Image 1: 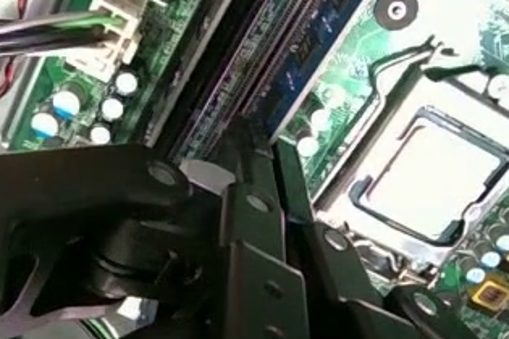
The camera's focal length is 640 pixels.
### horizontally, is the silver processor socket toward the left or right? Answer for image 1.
right

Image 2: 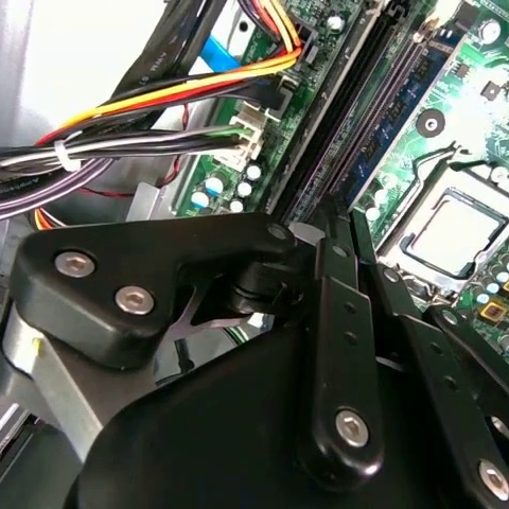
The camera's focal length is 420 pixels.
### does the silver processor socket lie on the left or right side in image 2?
right

